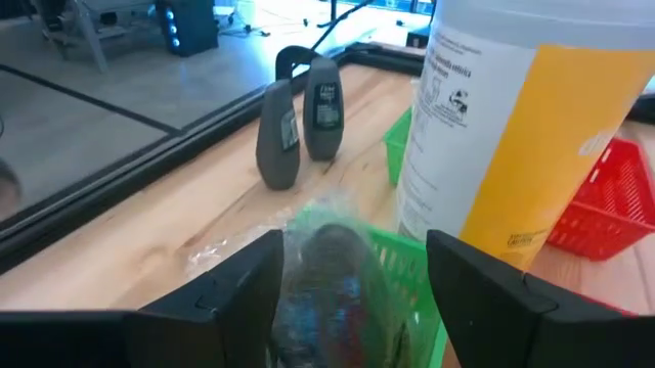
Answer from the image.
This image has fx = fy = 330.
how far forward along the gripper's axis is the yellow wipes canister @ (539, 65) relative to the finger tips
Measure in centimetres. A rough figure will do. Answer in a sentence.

Moving straight along its axis, the tool tip reaches the level of the yellow wipes canister @ (539, 65) after 5 cm.

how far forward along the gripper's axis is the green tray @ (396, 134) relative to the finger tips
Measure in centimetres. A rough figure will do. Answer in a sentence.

Moving straight along its axis, the tool tip reaches the level of the green tray @ (396, 134) after 26 cm.

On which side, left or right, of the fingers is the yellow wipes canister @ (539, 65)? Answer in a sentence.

With respect to the fingers, the yellow wipes canister @ (539, 65) is located on the right.

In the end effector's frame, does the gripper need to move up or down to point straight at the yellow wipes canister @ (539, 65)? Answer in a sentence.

For pointing at the yellow wipes canister @ (539, 65), the required vertical shift in the gripper frame is up.

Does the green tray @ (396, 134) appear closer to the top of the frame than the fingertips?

Yes.

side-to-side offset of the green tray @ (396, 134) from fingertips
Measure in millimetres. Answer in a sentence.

With respect to the gripper tips, the lateral displacement of the green tray @ (396, 134) is 60 mm right.

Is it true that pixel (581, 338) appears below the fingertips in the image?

Yes.

